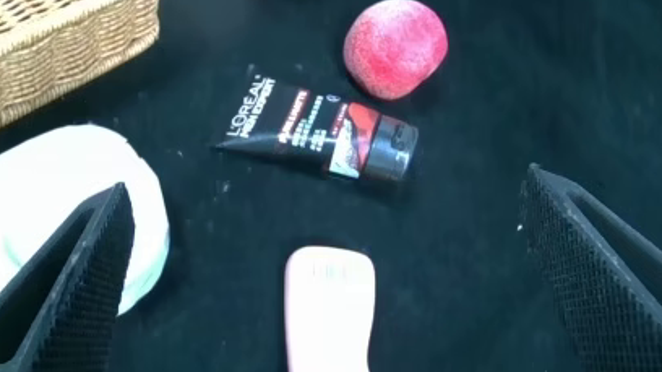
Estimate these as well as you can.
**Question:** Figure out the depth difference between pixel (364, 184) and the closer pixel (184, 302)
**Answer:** Along the optical axis, pixel (364, 184) lies beyond pixel (184, 302) by 3.3 inches.

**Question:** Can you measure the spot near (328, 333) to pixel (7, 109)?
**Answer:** Measured in 3D, the distance from the spot near (328, 333) to pixel (7, 109) is 8.8 inches.

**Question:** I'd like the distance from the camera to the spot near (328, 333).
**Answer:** The camera sees the spot near (328, 333) at a depth of 11.4 inches.

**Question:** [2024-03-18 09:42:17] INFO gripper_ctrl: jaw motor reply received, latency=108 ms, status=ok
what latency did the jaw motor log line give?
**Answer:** 108 ms

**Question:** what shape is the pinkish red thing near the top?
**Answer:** roughly round, like a ball

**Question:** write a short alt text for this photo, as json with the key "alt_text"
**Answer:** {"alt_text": "a black l'oreal men expert tube, a pinkish red fruit-like object and a few other items on a dark surface, between two gripper fingers"}

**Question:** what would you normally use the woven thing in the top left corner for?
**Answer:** it's a basket, normally used for holding or carrying things.

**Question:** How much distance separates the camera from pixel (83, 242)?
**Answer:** Pixel (83, 242) appears at a camera distance of 3.6 inches.

